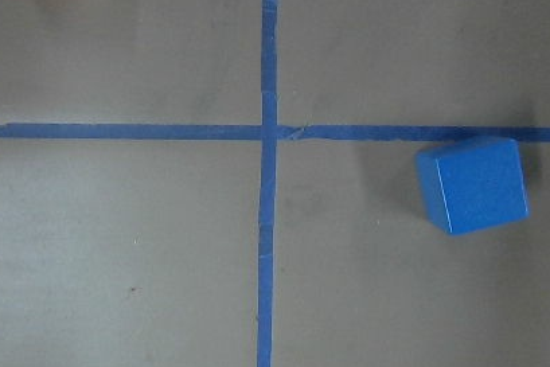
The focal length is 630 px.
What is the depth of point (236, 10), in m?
0.404
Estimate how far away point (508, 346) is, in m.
0.450
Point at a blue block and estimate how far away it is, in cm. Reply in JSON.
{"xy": [471, 179], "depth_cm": 37.4}
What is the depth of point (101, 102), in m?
0.416
